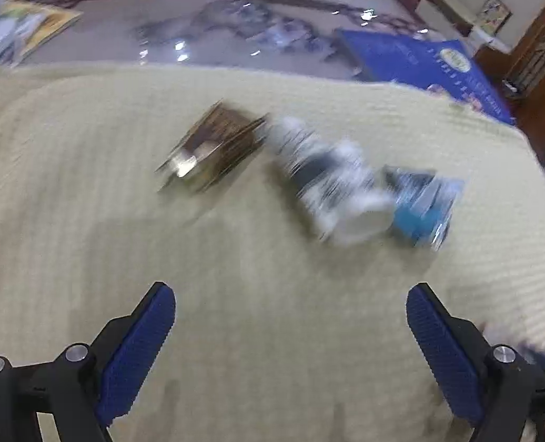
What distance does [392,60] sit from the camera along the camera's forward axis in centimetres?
35.4

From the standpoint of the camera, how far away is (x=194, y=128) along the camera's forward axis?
22.1cm

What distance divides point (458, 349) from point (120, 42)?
1.260ft

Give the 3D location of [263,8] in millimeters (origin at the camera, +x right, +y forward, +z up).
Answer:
(-17, 379, 294)

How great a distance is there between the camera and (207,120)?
0.225 metres

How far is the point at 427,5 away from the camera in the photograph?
7.178 ft

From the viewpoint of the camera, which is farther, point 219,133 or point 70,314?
point 219,133

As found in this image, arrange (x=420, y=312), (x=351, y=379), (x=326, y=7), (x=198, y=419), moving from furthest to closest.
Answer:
(x=326, y=7) > (x=351, y=379) > (x=198, y=419) > (x=420, y=312)

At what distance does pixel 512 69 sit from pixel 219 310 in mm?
2733

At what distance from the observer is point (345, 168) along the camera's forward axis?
189 millimetres

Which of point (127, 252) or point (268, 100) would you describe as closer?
point (127, 252)

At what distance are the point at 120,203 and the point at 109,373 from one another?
15.4 cm

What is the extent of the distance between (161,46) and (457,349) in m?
0.356

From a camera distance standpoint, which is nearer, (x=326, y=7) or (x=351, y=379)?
(x=351, y=379)

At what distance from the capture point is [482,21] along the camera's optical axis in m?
1.961

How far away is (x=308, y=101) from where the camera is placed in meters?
0.284

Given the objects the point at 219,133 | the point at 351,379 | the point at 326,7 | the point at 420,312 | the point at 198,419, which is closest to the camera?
the point at 420,312

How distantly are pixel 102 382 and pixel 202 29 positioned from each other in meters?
0.372

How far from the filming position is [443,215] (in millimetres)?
209

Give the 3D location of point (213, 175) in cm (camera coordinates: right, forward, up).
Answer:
(-3.7, 19.8, 2.8)

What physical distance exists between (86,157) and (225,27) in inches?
9.45

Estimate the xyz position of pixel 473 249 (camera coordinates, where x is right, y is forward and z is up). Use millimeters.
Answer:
(173, 241, -27)

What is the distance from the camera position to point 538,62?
1.532m
